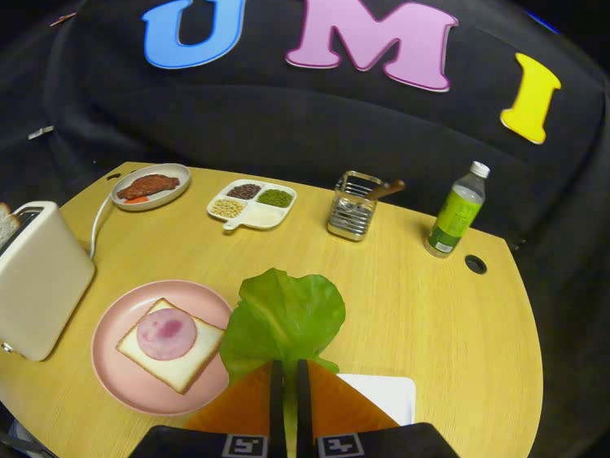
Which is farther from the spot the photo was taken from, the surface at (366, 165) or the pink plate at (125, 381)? the surface at (366, 165)
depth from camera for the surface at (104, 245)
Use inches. 16.7 inches
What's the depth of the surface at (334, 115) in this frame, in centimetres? 57.4 centimetres
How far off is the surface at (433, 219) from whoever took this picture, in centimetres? 58.7 centimetres
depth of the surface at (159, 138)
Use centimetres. 68.4 centimetres
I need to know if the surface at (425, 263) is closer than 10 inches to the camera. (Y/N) N
